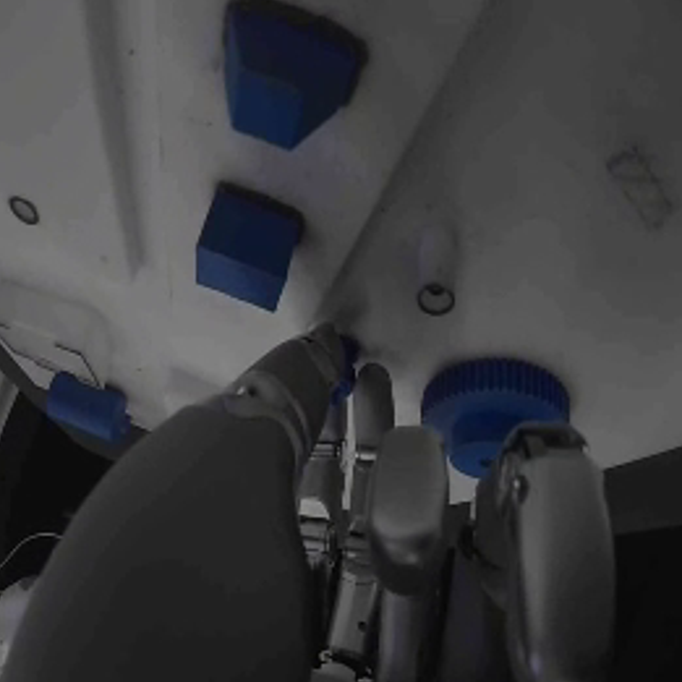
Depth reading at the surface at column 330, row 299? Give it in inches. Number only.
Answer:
4.8
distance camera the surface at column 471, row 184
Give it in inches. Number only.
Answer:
3.3
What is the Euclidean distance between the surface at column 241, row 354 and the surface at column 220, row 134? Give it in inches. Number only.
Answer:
3.5
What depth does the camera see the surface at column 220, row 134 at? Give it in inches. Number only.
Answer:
2.9
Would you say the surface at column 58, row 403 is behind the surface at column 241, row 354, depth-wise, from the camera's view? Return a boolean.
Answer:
true
